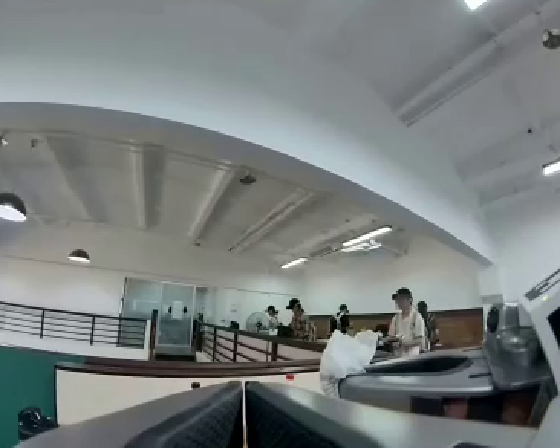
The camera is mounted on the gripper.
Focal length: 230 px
point (420, 130) camera depth (feet):
9
depth offset point (170, 251) relative to point (219, 84) (feet):
13
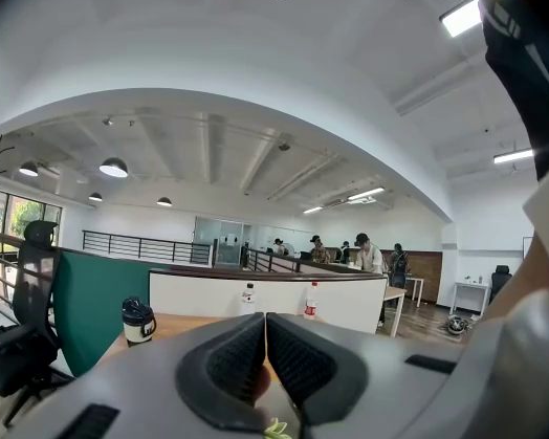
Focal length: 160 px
point (262, 237) camera depth (feet):
19
